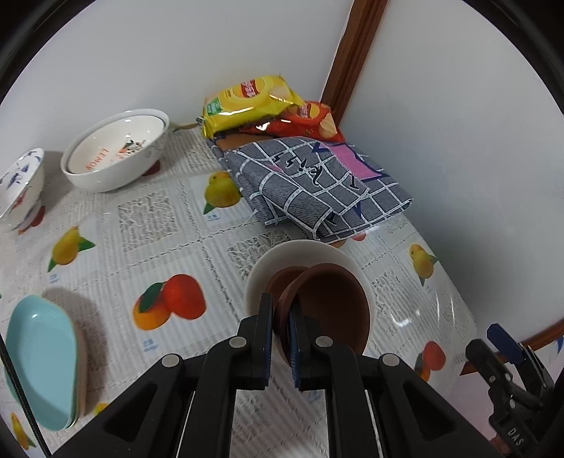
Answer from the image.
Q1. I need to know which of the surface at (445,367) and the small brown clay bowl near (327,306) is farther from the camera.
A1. The surface at (445,367)

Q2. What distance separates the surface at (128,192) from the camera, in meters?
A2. 0.254 m

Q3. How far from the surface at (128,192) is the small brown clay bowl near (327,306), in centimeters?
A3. 29.9 cm

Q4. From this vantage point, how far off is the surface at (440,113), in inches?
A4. 11.9 in

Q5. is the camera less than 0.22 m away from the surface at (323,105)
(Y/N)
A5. N

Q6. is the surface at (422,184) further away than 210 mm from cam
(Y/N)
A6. Y

